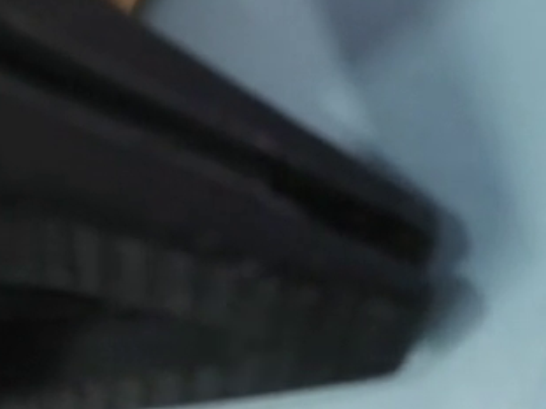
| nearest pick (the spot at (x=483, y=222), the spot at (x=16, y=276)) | The spot at (x=16, y=276) |
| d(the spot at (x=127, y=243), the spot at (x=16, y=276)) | 0.3 inches |
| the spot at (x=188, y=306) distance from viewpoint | 2.7 inches |
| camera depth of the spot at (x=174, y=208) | 2.5 inches |
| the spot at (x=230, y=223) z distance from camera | 2.6 inches |
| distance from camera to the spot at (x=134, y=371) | 3.1 inches |
